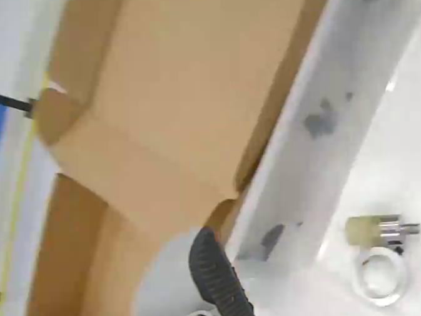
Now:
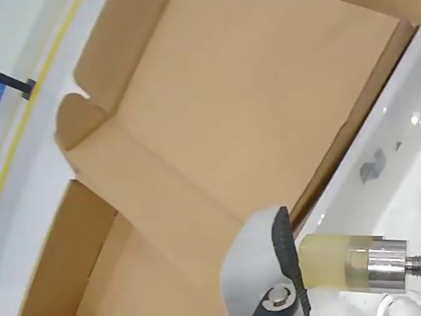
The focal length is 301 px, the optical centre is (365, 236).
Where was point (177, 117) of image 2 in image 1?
[143, 99]
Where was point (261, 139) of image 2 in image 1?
[219, 107]
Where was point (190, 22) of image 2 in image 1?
[146, 5]
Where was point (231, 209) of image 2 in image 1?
[198, 180]
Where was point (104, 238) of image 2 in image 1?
[98, 230]
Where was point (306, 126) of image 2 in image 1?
[258, 87]
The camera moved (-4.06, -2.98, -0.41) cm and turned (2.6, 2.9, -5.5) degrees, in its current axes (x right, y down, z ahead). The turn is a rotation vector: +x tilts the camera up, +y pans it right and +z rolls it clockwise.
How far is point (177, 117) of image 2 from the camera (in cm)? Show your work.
Match in image 1: (143, 99)
Lens distortion: too large to triangulate
Estimated depth ≈ 30.2 cm
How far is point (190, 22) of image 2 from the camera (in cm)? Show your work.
Match in image 1: (146, 5)
Lens distortion: too large to triangulate
Estimated depth ≈ 30.7 cm
